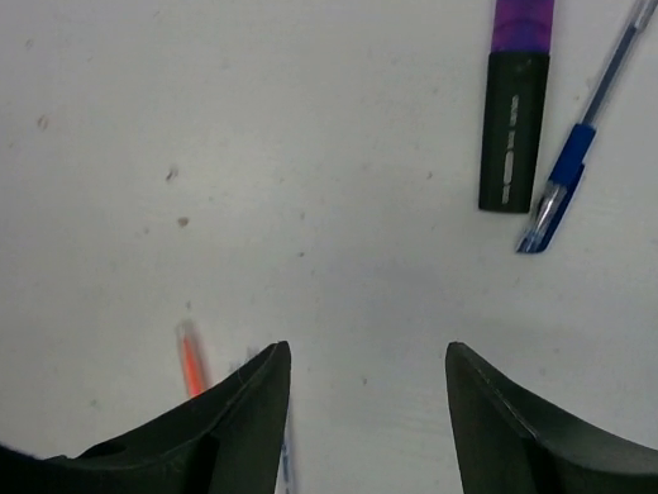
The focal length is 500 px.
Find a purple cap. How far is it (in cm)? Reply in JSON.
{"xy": [525, 3], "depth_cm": 22.2}
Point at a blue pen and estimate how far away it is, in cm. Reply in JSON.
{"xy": [567, 171], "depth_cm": 23.1}
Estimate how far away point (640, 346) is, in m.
0.23
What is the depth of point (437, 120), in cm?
24.4
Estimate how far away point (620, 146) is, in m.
0.23
